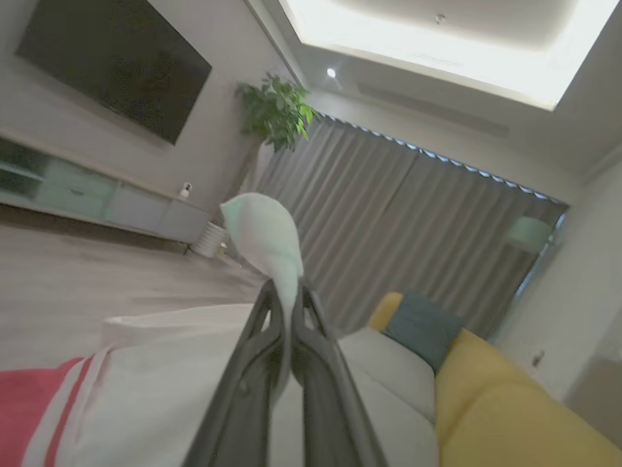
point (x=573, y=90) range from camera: 2375 mm
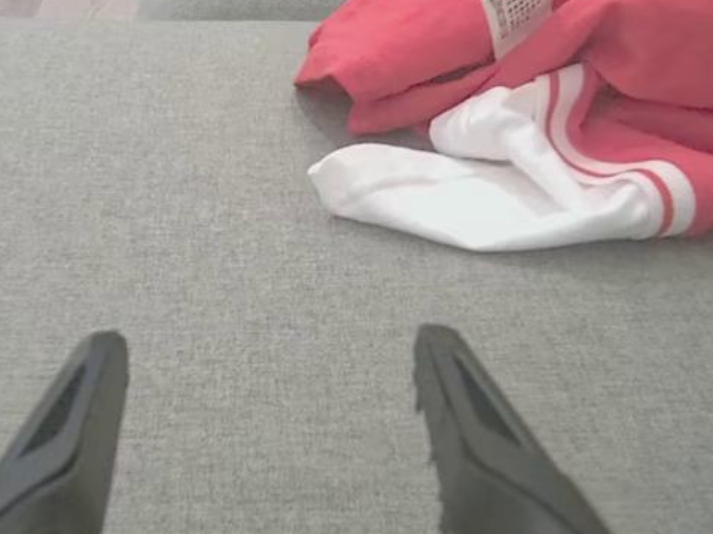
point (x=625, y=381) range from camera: 210 mm
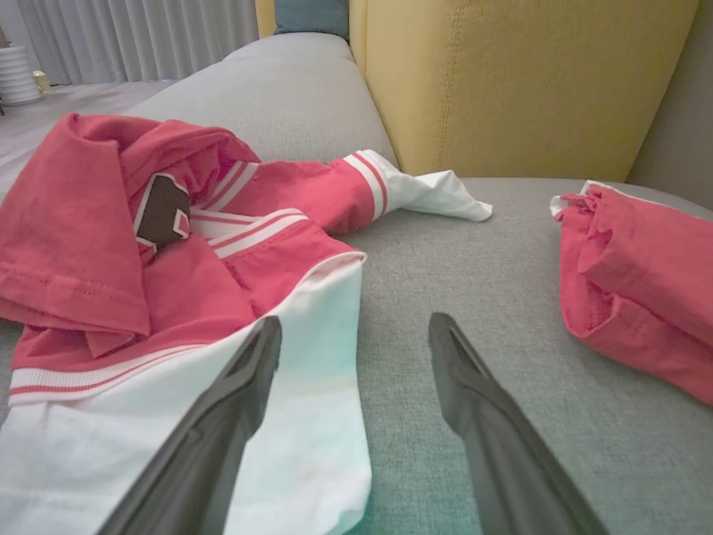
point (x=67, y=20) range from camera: 2936 mm
